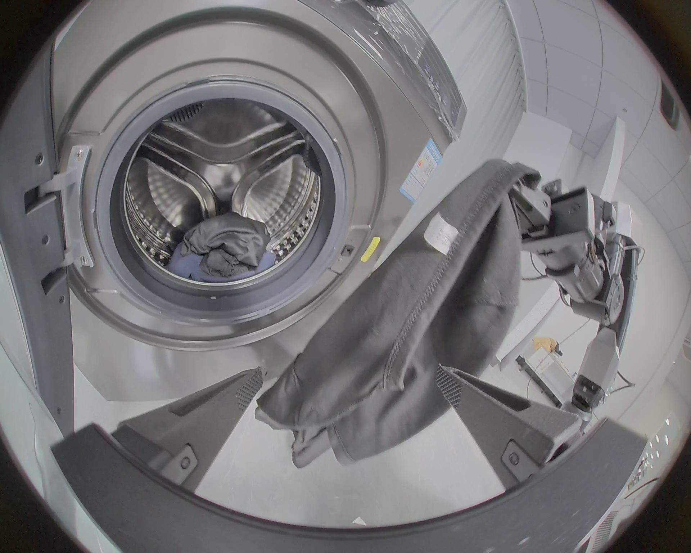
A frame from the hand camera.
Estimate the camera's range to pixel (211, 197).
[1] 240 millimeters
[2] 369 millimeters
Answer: [2] 369 millimeters
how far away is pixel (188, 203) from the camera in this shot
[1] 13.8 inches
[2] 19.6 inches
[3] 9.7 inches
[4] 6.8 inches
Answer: [1] 13.8 inches
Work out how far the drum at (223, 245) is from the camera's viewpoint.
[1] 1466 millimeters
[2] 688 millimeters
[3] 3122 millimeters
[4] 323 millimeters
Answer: [4] 323 millimeters
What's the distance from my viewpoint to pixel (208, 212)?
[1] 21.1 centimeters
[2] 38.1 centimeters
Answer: [2] 38.1 centimeters
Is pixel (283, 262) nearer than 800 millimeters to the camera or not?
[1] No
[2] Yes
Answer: [2] Yes
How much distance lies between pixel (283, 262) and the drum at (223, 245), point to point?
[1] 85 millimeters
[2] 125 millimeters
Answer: [2] 125 millimeters
